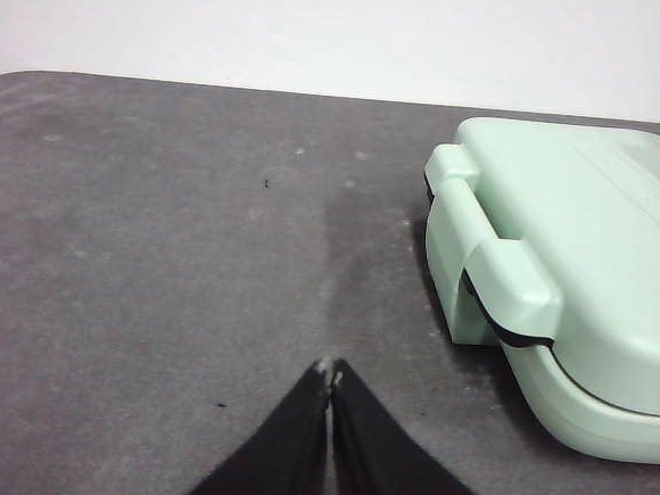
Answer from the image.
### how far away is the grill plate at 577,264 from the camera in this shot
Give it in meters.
0.225 meters

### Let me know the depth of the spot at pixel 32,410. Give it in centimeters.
23.7 centimeters

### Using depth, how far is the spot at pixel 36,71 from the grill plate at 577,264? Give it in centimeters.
67.8 centimeters

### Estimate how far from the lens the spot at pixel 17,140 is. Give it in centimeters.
47.5 centimeters

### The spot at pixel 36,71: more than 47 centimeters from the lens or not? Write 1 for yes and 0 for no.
1

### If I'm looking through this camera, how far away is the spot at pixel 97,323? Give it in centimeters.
28.7 centimeters

